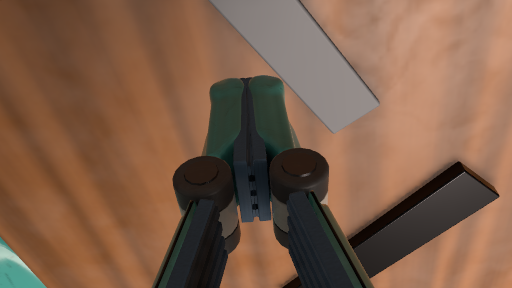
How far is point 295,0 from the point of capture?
23.8cm

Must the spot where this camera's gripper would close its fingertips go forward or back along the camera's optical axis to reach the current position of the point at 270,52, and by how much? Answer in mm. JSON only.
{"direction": "forward", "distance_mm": 121}

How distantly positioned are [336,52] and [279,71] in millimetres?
38

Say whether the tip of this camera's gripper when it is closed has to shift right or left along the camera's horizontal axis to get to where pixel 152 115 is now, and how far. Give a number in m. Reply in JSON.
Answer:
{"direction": "left", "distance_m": 0.073}

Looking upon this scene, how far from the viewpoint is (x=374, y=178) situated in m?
0.34

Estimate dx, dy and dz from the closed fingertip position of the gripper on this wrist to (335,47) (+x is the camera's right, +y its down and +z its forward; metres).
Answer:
(0.052, -0.056, 0.121)

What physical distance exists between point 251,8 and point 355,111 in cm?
10.3

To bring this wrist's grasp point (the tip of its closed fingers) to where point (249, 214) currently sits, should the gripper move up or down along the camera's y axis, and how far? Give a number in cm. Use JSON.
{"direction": "down", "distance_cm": 2.5}

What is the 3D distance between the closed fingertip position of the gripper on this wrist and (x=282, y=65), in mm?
137

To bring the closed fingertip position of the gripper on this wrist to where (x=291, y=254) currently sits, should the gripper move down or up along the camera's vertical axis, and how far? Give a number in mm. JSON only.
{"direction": "down", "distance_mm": 34}

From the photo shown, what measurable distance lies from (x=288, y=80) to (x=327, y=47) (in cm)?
3.3

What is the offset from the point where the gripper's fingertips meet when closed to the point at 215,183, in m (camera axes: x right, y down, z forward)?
(-0.008, 0.014, -0.038)

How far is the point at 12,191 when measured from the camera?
0.34 metres

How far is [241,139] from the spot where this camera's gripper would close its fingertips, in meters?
0.02

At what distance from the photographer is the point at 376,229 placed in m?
0.36

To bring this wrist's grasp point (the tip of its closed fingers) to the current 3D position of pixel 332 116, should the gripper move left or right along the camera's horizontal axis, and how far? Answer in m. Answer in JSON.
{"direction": "right", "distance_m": 0.056}

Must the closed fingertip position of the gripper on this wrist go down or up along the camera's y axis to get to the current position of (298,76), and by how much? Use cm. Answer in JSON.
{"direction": "up", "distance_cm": 3.9}

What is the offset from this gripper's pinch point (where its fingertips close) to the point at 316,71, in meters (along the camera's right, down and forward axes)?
(0.041, -0.042, 0.130)

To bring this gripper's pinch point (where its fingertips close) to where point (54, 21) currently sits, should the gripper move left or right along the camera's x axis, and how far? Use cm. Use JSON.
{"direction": "left", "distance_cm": 12.2}

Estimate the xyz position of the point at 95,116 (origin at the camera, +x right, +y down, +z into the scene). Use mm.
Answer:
(-116, -20, 296)
